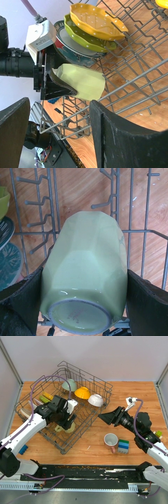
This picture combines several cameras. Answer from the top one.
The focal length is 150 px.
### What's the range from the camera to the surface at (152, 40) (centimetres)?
The range from the camera to the surface at (152, 40) is 46.1 cm.

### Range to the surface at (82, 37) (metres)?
Along the camera's viewing axis, the surface at (82, 37) is 0.422 m out.

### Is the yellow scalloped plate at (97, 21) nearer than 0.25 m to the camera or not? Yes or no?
no

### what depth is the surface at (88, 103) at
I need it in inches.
The distance between the lens and the surface at (88, 103) is 20.7 in.

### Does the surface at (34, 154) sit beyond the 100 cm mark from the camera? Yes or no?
no

